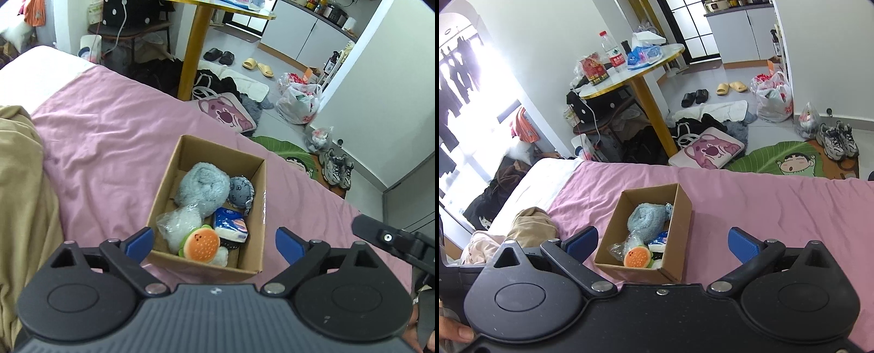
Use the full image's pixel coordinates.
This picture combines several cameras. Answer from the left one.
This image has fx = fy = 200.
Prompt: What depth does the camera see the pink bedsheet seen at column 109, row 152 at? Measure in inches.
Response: Roughly 13.8 inches.

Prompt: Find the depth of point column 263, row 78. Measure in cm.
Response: 149.5 centimeters, roughly.

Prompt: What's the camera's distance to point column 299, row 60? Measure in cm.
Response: Maybe 179.1 centimeters.

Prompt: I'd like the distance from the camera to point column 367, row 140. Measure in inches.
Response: Around 40.8 inches.

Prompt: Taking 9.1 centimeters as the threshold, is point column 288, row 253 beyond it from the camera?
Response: Yes

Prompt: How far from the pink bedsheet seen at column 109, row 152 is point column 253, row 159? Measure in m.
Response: Estimated: 0.271 meters.

